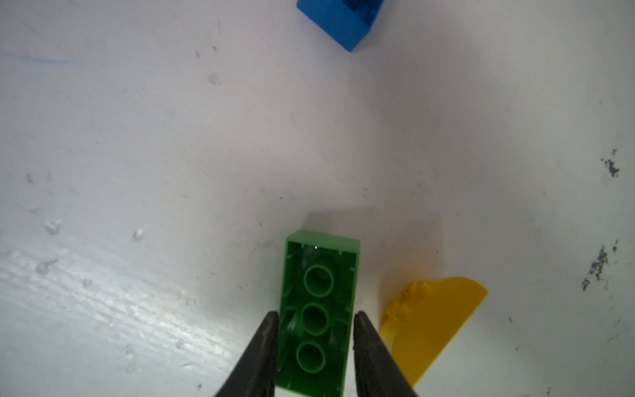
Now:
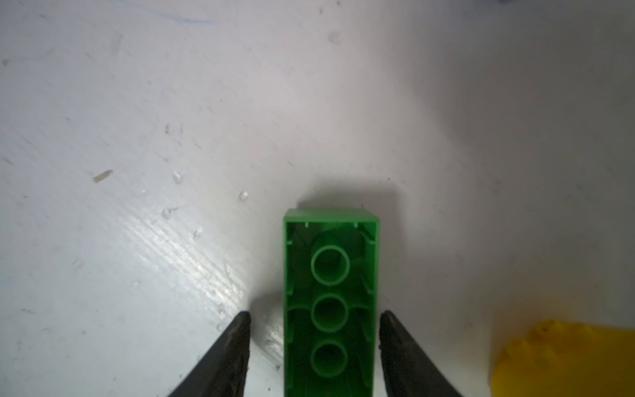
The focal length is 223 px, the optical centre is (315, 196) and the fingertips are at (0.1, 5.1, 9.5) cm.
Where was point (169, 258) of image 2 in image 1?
[53, 315]
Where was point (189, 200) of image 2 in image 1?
[71, 249]
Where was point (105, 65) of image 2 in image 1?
out of view
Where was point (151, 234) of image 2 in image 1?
[24, 294]
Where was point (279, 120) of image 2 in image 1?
[168, 157]
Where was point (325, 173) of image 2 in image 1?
[222, 200]
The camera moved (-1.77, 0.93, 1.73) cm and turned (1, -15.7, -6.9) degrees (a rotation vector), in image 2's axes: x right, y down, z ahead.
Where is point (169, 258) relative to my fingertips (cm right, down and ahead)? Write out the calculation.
In image 1: (53, 315)
Lens distortion: small, but non-square pixels can throw off triangulation
Estimated depth: about 9.4 cm
Right of the camera = (x - centre x) * depth / focal length = (169 - 315) * 9.4 / 223 = -6.2 cm
Down from the camera = (y - centre y) * depth / focal length = (258 - 196) * 9.4 / 223 = 2.6 cm
From the fingertips = (right, down, depth) - fingertips = (-6.2, 2.6, 9.4) - (0.1, 5.1, 9.5) = (-6.3, -2.5, -0.1) cm
Between the fingers? no
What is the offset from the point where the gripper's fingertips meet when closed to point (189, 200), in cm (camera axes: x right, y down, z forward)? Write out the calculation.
In image 1: (71, 249)
Lens distortion: small, but non-square pixels can throw off triangulation
Estimated depth: about 9.1 cm
Right of the camera = (x - centre x) * depth / focal length = (189 - 315) * 9.1 / 223 = -5.1 cm
Down from the camera = (y - centre y) * depth / focal length = (200 - 196) * 9.1 / 223 = 0.2 cm
From the fingertips = (right, down, depth) - fingertips = (-5.1, 0.2, 9.1) - (0.1, 5.1, 9.5) = (-5.2, -4.9, -0.4) cm
Between the fingers? no
